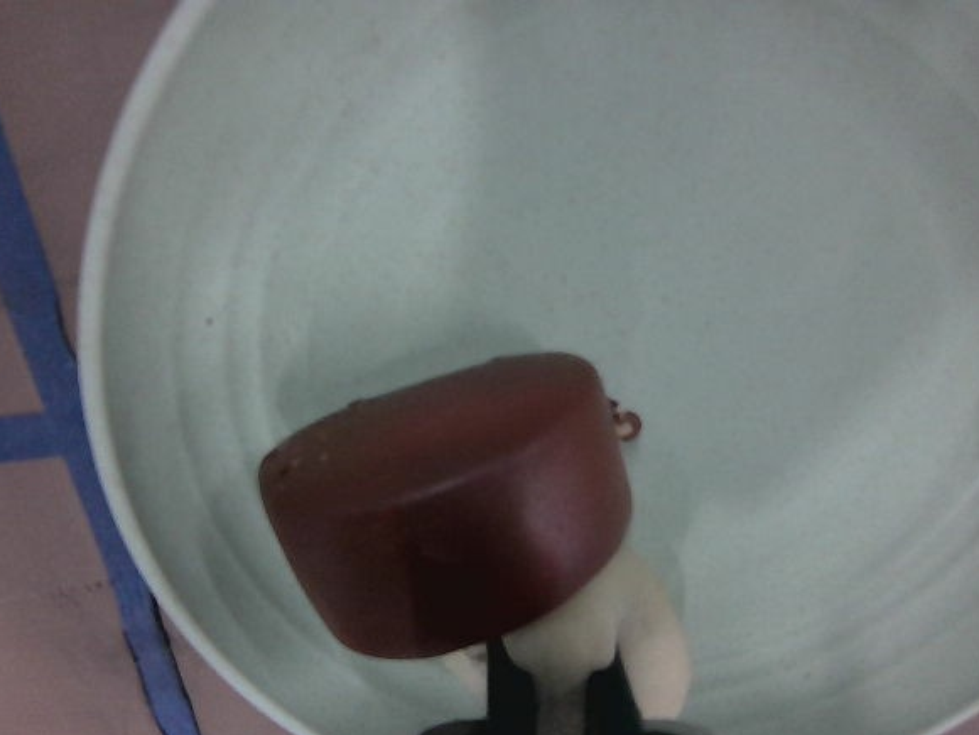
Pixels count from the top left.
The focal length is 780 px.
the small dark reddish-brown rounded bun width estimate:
2.3 inches
